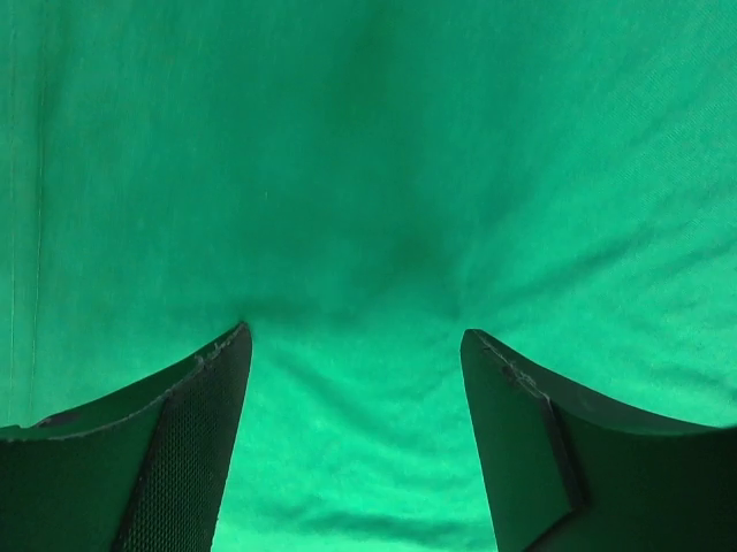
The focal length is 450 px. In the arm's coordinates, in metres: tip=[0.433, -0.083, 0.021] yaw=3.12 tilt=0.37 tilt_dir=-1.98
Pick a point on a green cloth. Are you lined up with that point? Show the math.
Green cloth: at (370, 178)
Spot straight below the gripper: (356, 322)
Error right in the image ≈ 0.004 m
Error up in the image ≈ 0.051 m
Image right, in the arm's axes = (cos(yaw), sin(yaw)) = (cos(3.12), sin(3.12)) = (-1.000, 0.022)
Image up, in the arm's axes = (-sin(yaw), cos(yaw)) = (-0.022, -1.000)
Move = error right × image right + error up × image up = 0.004 × (-1.000, 0.022) + 0.051 × (-0.022, -1.000) = (-0.005, -0.051) m
New position = tip + move = (0.433, -0.083) + (-0.005, -0.051) = (0.428, -0.134) m
Length of the move = √((-0.005)² + (-0.051)²) = 0.051 m
Lined up (within 0.02 m)? 0.051 ≥ 0.02, so no
